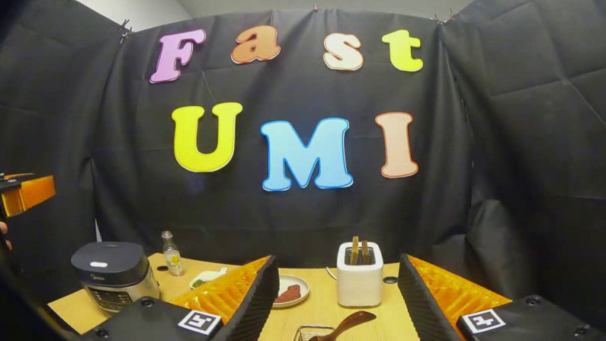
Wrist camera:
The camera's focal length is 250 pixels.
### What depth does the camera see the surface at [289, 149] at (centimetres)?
102.4

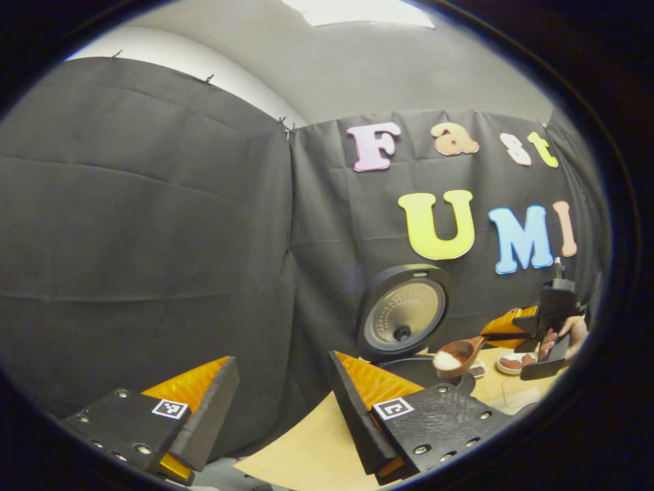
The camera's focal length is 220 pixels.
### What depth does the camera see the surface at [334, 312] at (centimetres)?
96.6

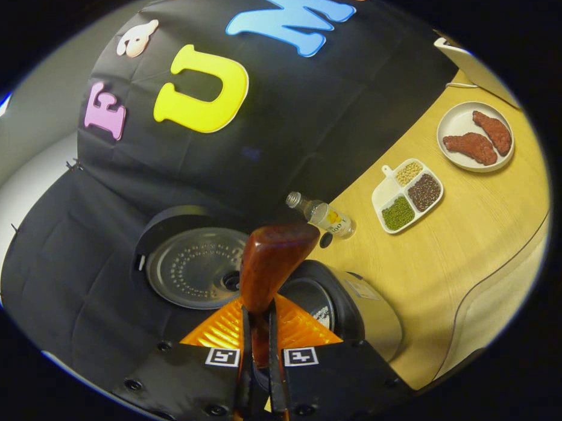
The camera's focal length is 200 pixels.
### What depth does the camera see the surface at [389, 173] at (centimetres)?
46.2

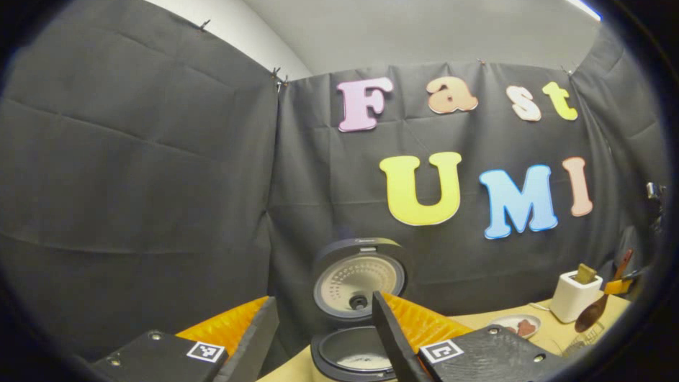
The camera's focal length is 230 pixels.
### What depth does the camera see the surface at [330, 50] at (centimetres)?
250.3

